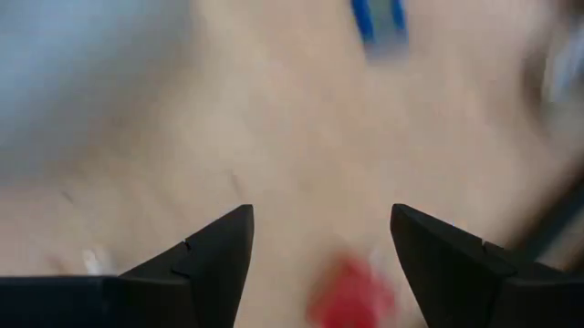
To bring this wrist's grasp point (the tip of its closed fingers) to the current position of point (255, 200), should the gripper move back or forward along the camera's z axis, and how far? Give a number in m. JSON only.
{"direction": "forward", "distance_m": 0.109}

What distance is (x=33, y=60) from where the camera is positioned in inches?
7.73

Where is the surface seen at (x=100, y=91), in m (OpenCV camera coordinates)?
(-0.133, -0.052, 0.202)

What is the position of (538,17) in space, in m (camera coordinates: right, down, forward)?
(0.214, -0.130, 0.254)

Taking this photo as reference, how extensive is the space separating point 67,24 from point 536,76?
0.365m

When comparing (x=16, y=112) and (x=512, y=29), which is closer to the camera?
(x=16, y=112)

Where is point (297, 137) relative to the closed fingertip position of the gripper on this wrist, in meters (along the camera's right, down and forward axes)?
(-0.008, -0.041, 0.114)

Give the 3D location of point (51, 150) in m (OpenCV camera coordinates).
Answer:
(-0.164, -0.011, 0.197)

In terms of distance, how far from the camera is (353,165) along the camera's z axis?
0.753 feet

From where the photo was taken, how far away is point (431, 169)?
23.9 centimetres

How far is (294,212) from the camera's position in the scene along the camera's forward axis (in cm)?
22.3

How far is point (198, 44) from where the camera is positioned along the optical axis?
8.37 inches

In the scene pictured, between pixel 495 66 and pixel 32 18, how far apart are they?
0.352m

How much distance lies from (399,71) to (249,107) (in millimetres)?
123

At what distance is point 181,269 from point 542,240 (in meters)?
0.290

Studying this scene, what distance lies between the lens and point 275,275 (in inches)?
8.66

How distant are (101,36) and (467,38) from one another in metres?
0.283

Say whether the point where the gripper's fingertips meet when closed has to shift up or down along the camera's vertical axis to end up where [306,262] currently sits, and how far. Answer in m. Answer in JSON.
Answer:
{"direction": "down", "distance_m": 0.055}

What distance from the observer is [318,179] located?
0.225m

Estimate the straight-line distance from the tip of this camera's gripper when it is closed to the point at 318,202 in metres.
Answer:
0.117

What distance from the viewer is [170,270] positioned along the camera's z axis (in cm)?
5.9

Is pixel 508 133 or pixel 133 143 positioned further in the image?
pixel 508 133

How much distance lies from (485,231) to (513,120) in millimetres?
98

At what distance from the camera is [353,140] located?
230mm
